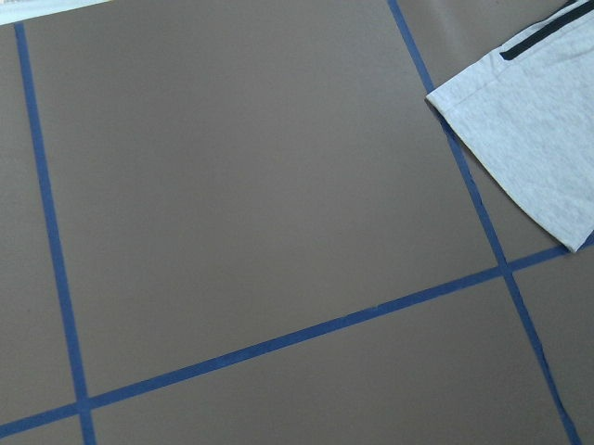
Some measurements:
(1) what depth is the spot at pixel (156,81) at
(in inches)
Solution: Approx. 18 in
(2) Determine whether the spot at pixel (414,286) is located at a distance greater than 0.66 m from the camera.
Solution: No
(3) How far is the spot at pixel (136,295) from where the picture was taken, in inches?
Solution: Approx. 16 in
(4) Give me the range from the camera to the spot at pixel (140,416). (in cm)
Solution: Approx. 37 cm
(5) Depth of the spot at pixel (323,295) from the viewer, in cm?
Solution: Approx. 40 cm
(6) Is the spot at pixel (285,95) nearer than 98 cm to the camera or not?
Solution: Yes
